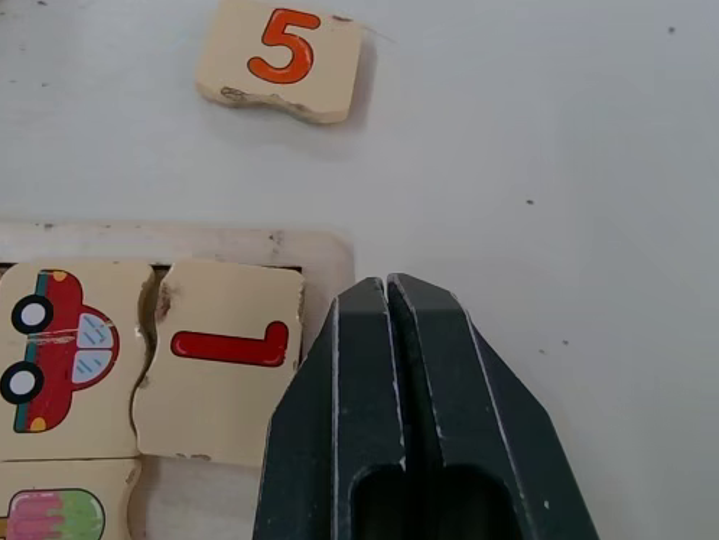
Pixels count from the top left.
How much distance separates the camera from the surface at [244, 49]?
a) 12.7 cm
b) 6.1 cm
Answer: a) 12.7 cm
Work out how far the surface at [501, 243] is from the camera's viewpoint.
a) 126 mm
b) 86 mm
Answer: a) 126 mm
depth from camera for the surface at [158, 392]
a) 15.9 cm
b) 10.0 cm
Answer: b) 10.0 cm
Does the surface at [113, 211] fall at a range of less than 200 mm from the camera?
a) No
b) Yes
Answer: b) Yes
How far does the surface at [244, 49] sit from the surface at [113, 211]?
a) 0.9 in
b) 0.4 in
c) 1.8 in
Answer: c) 1.8 in
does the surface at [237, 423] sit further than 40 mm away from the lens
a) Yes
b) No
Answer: a) Yes
